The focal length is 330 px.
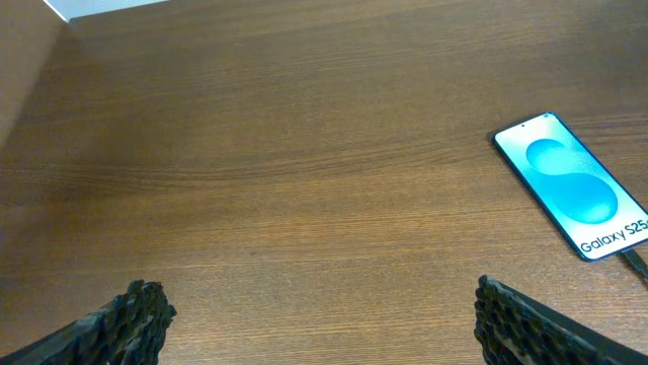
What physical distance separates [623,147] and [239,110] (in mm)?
461

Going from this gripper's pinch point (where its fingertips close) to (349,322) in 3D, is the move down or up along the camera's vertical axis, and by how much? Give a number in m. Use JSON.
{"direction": "down", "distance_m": 0.101}

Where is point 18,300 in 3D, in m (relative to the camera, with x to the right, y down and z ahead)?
(-0.365, 0.140, 0.389)

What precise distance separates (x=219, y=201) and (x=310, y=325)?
184mm

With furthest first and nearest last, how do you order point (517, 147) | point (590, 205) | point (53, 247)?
point (53, 247) > point (517, 147) > point (590, 205)

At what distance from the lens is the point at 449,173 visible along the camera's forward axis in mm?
370

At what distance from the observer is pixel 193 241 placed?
0.385m

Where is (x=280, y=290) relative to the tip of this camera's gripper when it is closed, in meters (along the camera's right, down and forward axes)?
(-0.045, 0.078, 0.248)

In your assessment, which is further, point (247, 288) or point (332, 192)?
point (332, 192)

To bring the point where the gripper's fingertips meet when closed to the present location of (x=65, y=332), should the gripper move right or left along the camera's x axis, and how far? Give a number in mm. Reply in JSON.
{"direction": "left", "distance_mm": 52}

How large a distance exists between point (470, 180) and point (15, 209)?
0.599 meters

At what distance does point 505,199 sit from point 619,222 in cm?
9.8

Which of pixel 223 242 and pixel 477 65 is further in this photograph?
pixel 477 65

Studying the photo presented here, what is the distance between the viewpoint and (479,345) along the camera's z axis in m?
0.291

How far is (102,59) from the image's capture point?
1.886 ft

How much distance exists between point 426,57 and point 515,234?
263mm

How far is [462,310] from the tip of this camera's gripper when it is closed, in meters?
0.262

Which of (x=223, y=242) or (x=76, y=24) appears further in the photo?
(x=76, y=24)

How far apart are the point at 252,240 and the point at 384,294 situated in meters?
0.156

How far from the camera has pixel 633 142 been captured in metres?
0.350

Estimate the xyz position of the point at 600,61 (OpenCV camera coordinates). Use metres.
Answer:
(0.342, -0.151, 0.404)

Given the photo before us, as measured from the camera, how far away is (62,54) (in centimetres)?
60.3

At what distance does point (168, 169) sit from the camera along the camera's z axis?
43.9 centimetres

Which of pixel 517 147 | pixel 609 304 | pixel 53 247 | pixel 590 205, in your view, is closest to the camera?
pixel 609 304

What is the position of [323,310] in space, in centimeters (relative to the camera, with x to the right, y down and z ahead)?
(-0.1, 12.7, 32.7)

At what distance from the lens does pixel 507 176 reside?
1.170ft

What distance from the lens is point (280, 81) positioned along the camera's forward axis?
0.478 metres
